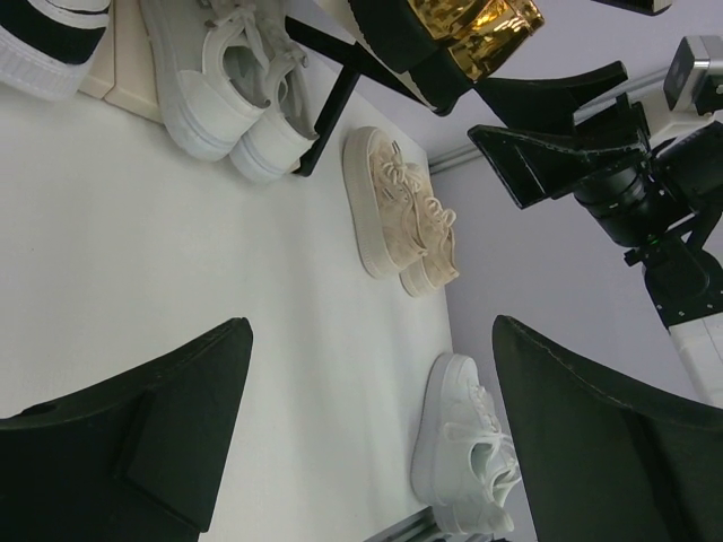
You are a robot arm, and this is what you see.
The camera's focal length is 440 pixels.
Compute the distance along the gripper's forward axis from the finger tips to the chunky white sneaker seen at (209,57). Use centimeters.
29.9 cm

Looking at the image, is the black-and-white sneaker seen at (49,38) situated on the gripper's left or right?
left

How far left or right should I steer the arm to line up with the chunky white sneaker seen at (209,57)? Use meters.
left: 0.139 m

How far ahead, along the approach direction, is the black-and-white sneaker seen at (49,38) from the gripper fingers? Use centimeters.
20.1 cm

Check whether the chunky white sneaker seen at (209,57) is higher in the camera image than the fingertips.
yes

